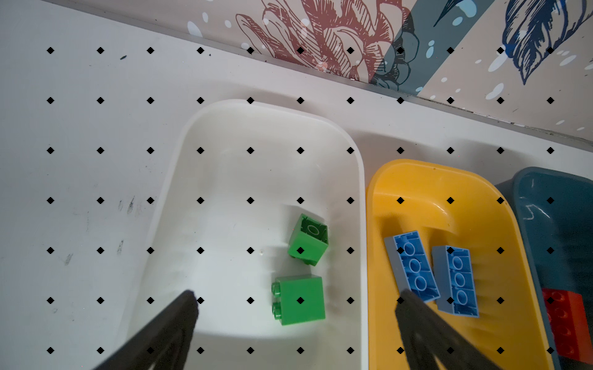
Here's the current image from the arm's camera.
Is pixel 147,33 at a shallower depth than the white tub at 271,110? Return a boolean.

False

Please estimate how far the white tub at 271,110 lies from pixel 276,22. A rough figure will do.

approx 0.17 m

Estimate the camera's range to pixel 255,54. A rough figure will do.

About 0.32 m.

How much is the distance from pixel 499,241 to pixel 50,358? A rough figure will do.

About 0.42 m apart.

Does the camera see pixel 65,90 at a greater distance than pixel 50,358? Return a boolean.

True

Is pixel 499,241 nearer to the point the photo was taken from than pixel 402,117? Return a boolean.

True

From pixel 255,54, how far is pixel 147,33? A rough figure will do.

About 0.14 m, straight-line.

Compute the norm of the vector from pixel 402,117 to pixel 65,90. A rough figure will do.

Just about 0.42 m.

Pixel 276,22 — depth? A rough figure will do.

That's 0.29 m.

